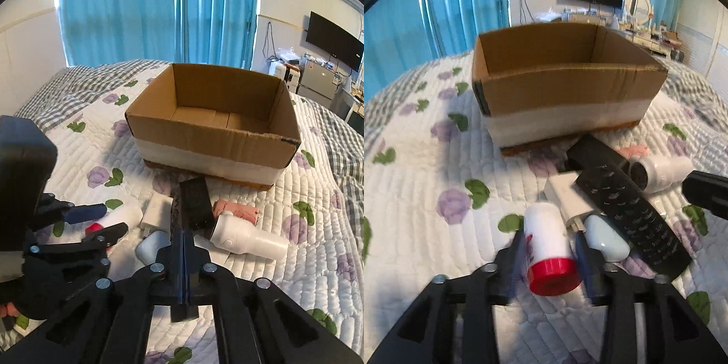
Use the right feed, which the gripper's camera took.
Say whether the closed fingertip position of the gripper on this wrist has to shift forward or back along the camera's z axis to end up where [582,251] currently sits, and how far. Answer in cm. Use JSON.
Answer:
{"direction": "back", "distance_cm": 4.0}

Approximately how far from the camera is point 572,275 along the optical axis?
8.6 centimetres

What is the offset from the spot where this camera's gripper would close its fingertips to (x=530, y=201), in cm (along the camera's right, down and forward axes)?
(-1.8, -2.2, 3.9)

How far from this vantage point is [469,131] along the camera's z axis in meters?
0.21

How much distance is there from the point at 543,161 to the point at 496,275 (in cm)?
13.9

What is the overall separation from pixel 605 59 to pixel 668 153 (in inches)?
7.63

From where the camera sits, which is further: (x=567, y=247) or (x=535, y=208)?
(x=535, y=208)

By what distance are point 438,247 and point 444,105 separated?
223 millimetres

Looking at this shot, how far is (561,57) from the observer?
9.93 inches

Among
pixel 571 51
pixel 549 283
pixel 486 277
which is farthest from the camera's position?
pixel 571 51

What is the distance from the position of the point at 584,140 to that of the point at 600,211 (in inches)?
3.31

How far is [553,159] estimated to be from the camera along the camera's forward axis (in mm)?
190

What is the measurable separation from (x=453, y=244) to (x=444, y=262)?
2.1cm

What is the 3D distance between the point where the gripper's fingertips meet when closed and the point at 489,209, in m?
0.07

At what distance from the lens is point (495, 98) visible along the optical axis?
12.4 centimetres

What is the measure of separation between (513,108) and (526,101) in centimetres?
1.3

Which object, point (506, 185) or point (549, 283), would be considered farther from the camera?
point (506, 185)

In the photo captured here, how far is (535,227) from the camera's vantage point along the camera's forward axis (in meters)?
0.11

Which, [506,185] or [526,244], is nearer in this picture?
[526,244]

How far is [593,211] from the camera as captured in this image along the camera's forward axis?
137mm

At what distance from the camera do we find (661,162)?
0.15 metres

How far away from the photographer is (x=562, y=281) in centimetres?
8.8

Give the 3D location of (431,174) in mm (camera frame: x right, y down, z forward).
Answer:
(-139, -11, 176)

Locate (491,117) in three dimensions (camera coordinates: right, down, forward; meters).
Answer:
(-0.049, -0.058, 0.141)

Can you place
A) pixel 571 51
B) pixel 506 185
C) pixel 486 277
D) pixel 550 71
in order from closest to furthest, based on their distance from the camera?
1. pixel 486 277
2. pixel 550 71
3. pixel 506 185
4. pixel 571 51

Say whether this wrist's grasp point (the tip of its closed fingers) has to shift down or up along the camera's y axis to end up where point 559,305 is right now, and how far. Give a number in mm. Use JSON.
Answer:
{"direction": "down", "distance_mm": 63}

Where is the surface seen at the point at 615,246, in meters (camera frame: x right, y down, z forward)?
(0.053, 0.049, 0.117)
